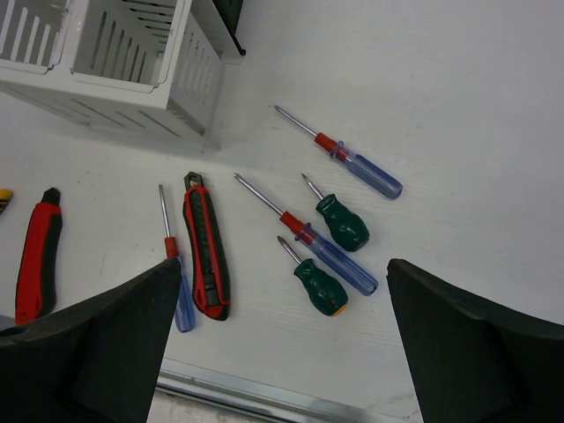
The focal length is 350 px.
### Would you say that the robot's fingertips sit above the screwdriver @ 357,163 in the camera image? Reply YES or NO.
NO.

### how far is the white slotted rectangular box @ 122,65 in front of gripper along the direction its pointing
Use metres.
It's 0.243 metres.

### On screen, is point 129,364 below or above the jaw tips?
In the frame, point 129,364 is below the jaw tips.

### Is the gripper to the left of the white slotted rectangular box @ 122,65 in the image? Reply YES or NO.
NO.

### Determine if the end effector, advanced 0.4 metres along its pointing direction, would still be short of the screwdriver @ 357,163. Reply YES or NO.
NO.

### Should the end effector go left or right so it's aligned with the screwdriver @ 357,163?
I'd say right.

